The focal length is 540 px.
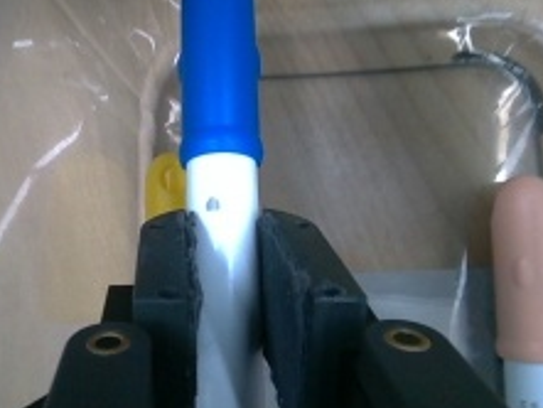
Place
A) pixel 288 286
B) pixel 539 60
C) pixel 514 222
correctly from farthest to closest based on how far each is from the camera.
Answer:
pixel 539 60, pixel 514 222, pixel 288 286

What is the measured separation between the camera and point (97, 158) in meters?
0.162

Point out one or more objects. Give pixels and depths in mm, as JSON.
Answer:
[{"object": "peach-capped marker", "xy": [534, 278], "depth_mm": 146}, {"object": "yellow cap", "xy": [158, 185], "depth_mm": 140}, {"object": "blue-capped marker", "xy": [222, 79], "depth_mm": 104}]

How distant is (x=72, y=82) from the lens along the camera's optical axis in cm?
16.3

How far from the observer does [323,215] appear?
16.2 cm

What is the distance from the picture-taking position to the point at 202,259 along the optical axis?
95mm

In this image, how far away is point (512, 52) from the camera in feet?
0.556

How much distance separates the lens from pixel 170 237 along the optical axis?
8.8 centimetres

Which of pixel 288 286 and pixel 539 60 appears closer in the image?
pixel 288 286

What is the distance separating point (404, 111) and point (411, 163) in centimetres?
1.5

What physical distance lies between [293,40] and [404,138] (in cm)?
4.4

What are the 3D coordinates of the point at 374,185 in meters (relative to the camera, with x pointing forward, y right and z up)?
(0.164, 0.029, 0.005)

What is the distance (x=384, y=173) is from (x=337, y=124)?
0.065 ft

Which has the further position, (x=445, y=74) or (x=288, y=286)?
(x=445, y=74)

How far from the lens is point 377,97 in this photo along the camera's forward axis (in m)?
0.166

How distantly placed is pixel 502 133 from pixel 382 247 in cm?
4.7

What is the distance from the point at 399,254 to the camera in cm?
16.3

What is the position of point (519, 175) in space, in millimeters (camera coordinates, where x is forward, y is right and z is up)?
(153, 64, 7)
